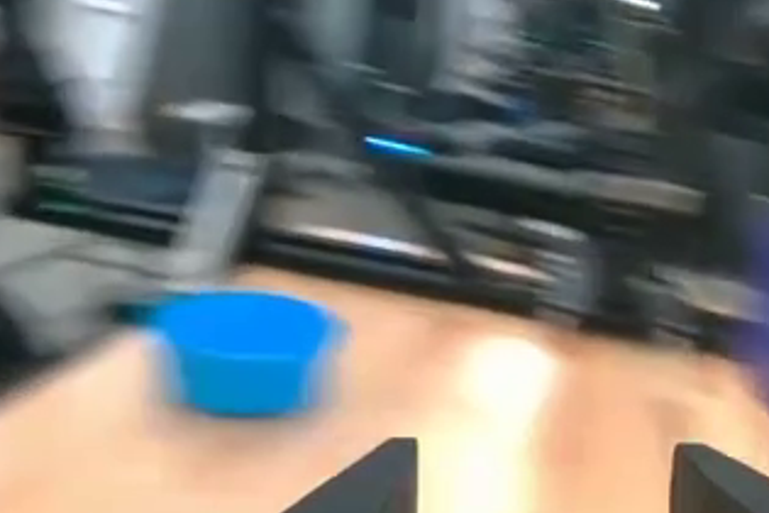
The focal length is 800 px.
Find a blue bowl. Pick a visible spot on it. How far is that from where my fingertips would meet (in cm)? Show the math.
Where the fingertips would meet: at (563, 473), depth ~ 10.9 cm
Blue bowl: at (267, 365), depth ~ 47.9 cm
Forward = object depth - fingertip depth = 47.9 - 10.9 = 37.0 cm
Right of the fingertips ~ -14.3 cm
Down from the fingertips ~ -0.2 cm
Total distance = sqrt(forward**2 + right**2 + down**2) = sqrt(37.0**2 + (-14.3)**2 + (-0.2)**2) = 39.7 cm
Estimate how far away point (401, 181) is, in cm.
75.6
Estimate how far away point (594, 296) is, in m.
0.763
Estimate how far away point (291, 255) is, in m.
0.795
